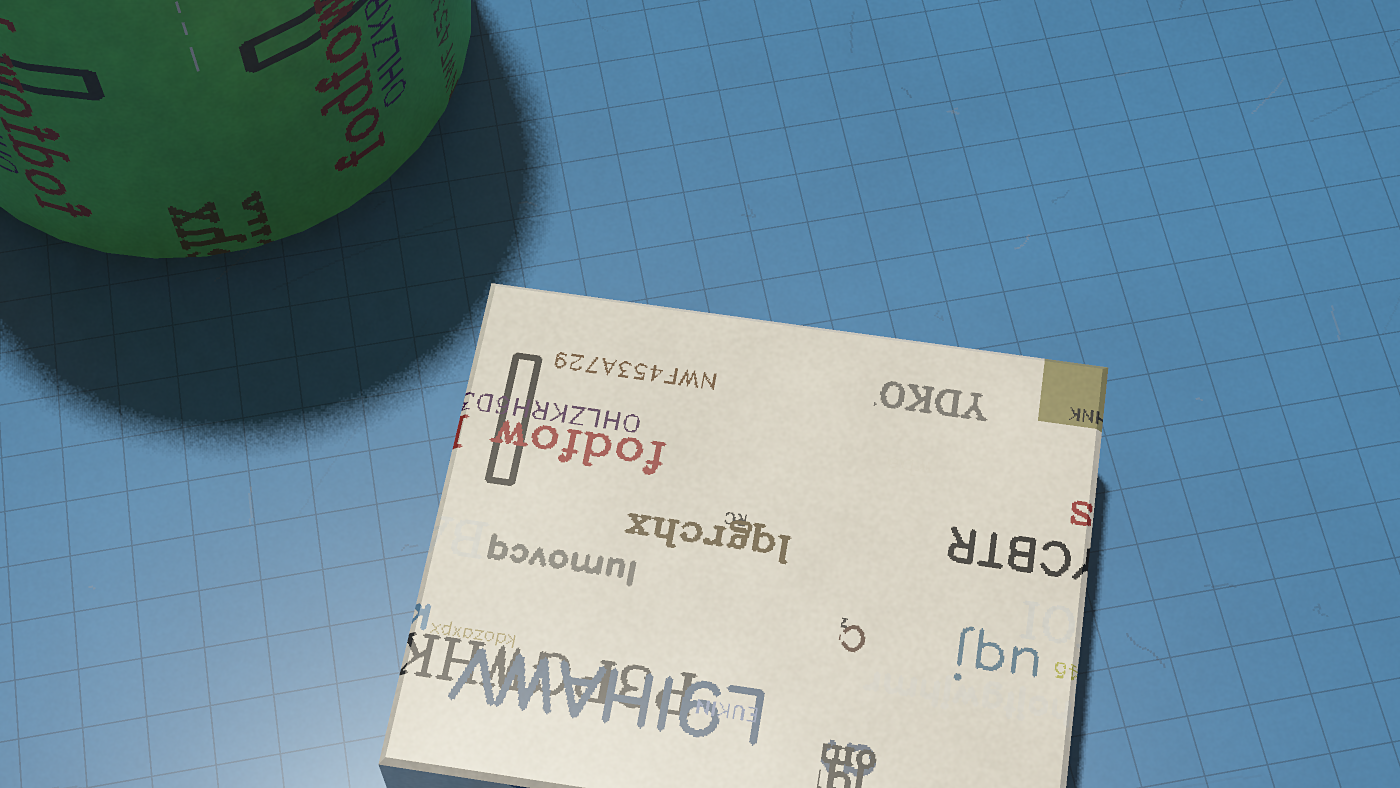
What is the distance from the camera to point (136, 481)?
0.358 m

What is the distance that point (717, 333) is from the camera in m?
0.338

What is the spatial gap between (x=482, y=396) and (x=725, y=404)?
0.032 metres

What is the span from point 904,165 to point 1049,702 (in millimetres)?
101

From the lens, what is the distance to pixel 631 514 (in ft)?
1.067

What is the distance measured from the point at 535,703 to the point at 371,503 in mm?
55

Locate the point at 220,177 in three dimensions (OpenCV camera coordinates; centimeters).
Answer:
(-6.6, -3.0, 35.2)

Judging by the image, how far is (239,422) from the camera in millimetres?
362

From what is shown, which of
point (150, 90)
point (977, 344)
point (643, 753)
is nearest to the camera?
point (643, 753)

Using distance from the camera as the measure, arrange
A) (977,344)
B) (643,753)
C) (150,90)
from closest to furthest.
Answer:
(643,753), (150,90), (977,344)

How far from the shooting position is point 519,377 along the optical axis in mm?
335

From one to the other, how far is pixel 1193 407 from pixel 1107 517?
22mm

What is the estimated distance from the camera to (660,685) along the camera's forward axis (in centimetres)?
31.4

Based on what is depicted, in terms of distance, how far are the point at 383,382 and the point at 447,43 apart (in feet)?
0.167

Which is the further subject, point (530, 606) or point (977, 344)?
point (977, 344)

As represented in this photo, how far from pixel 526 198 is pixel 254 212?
42 mm

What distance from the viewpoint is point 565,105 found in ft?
1.271

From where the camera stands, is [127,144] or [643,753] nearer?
[643,753]

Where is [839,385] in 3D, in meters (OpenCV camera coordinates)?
(0.018, -0.001, 0.334)

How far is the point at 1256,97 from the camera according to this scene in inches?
15.22

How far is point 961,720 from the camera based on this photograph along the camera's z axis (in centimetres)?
31.2

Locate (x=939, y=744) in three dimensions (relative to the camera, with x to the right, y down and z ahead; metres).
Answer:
(0.029, 0.043, 0.310)

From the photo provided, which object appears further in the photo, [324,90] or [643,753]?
[324,90]
